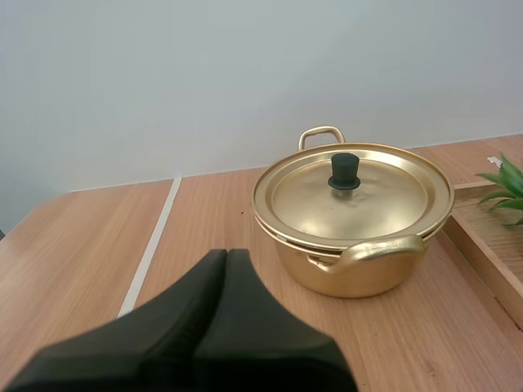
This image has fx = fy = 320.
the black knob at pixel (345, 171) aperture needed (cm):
2.1
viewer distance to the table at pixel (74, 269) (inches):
13.5
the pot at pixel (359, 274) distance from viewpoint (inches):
9.2
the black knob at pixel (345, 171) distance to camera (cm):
26.7
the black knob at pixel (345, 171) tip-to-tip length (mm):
33
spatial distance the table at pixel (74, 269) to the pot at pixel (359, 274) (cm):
29.9
